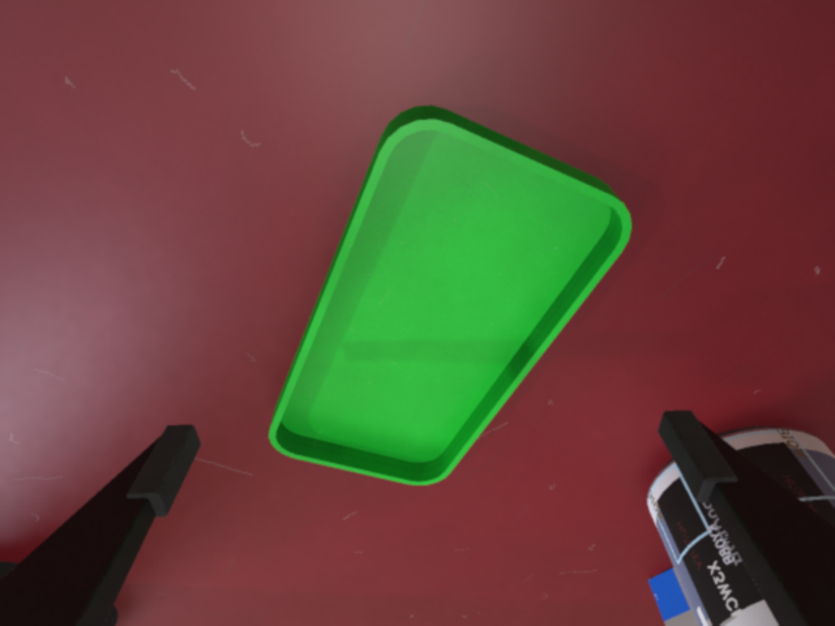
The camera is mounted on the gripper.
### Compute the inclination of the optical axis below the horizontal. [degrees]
53 deg.

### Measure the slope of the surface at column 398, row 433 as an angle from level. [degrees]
0 deg.

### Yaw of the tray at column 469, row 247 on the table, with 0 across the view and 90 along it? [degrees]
66 deg.

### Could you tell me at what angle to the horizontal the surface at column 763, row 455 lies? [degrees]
90 deg.

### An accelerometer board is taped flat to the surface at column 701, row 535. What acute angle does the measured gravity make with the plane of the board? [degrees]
0 deg.

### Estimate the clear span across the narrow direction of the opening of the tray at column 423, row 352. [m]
0.06 m.

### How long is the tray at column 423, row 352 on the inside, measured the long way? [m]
0.11 m.

